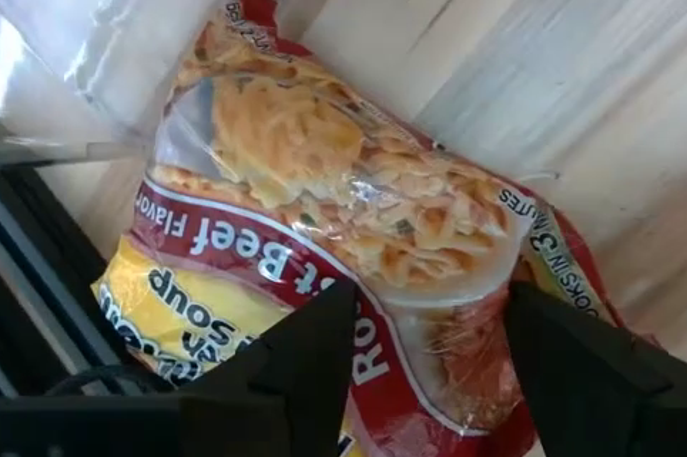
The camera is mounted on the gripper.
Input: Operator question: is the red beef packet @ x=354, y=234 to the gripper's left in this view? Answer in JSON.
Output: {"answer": true}
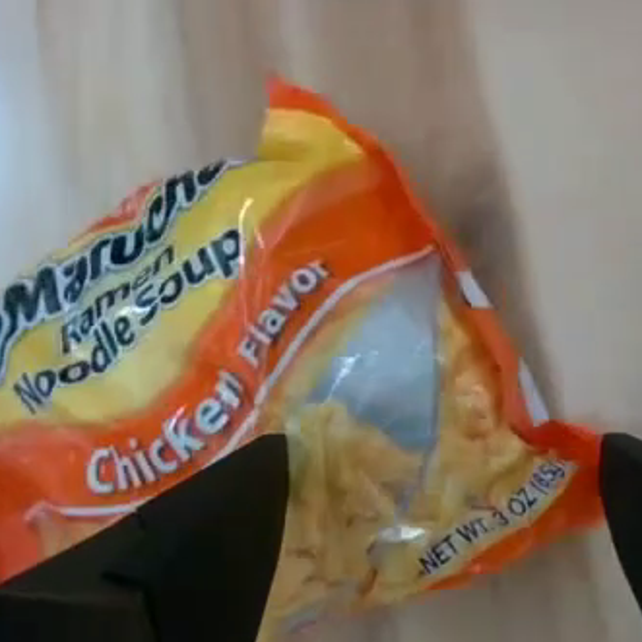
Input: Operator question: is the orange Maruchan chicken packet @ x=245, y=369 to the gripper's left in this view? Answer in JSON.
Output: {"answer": true}
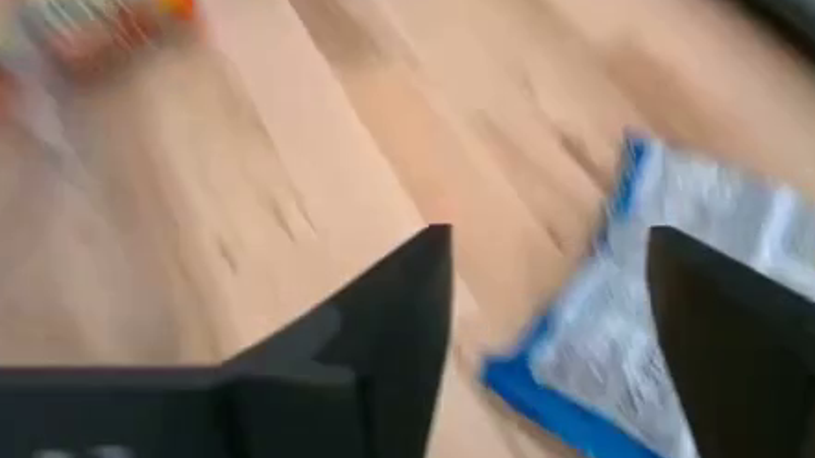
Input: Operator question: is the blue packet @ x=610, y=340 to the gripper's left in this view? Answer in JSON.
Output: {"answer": false}
